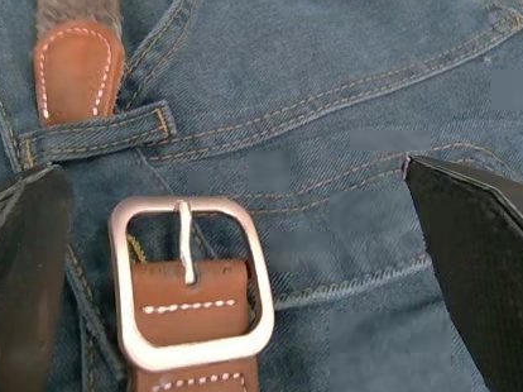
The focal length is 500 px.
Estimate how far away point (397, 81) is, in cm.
22.2
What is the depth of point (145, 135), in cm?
16.7
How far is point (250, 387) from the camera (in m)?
0.113
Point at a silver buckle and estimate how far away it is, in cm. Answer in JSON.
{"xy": [153, 358], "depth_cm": 10.9}
